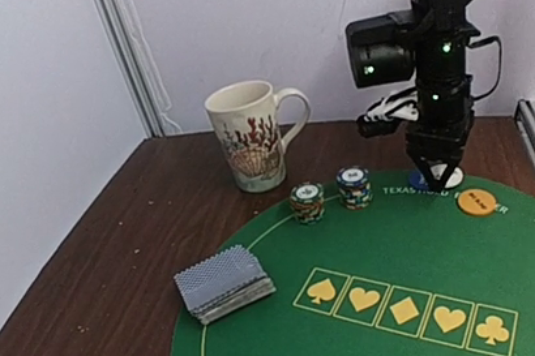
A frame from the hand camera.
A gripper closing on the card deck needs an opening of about 0.09 m.
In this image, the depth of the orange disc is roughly 0.49 m.
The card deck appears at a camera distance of 0.47 m.
